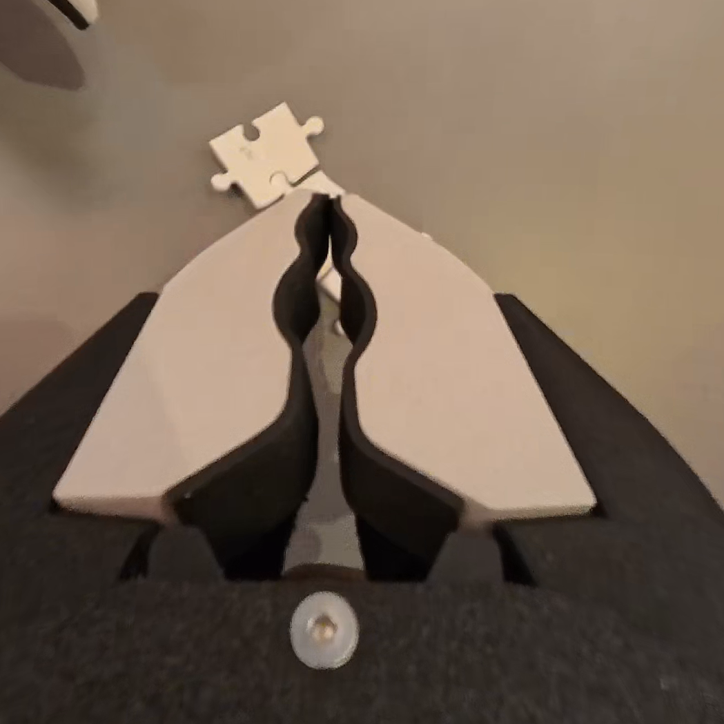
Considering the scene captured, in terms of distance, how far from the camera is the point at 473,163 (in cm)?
17.5

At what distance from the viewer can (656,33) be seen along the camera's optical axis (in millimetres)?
180

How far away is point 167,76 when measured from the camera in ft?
0.531

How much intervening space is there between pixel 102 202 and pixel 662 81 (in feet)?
0.627

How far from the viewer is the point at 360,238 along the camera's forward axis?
10.6 cm

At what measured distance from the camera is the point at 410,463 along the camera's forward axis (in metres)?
0.072

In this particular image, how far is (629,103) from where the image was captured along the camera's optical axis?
0.590 ft

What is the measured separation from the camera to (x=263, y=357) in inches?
3.25

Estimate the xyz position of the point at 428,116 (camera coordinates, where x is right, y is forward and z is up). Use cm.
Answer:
(2.2, 17.2, 8.2)

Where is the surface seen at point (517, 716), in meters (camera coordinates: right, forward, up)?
(0.012, 0.052, -0.027)

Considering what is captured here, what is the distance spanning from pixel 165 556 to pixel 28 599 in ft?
0.043

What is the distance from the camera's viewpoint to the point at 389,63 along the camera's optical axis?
0.170 m

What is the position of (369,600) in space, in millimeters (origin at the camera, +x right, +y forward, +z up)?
(0, 57, -21)

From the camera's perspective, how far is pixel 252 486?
0.234 feet
